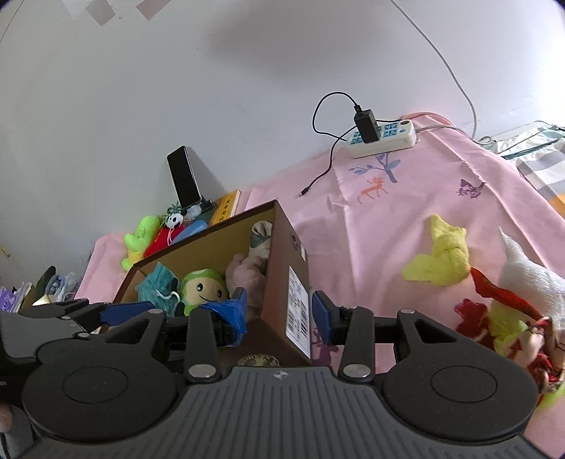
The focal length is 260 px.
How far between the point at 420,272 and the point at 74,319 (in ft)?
1.091

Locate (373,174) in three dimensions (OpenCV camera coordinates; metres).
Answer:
(0.182, -0.110, 0.496)

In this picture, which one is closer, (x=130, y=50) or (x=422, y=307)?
(x=422, y=307)

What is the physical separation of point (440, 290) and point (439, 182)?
215mm

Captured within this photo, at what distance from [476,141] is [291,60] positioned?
1.949 ft

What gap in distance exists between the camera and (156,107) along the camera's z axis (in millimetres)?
598

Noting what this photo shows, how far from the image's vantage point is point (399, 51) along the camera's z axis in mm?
500

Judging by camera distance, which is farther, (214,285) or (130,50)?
(130,50)

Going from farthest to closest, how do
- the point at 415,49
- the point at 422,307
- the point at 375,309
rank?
1. the point at 415,49
2. the point at 375,309
3. the point at 422,307

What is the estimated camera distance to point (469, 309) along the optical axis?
0.190 metres

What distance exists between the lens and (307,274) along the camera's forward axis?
0.382 metres

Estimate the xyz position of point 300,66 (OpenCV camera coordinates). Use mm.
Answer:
(45, -392, 545)

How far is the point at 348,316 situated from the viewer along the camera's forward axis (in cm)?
9.6

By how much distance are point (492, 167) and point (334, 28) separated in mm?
464

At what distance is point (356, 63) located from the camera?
20.96 inches

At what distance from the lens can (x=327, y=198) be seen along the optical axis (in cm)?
50.6

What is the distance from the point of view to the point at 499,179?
308mm

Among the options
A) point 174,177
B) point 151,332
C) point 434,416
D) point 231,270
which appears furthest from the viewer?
point 174,177

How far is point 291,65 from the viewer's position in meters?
0.545

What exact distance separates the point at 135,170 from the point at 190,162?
0.192 metres

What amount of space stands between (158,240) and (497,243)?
0.746 metres

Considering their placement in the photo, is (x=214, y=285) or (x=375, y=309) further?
(x=214, y=285)

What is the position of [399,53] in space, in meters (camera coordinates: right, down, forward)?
(0.294, -0.444, 0.503)
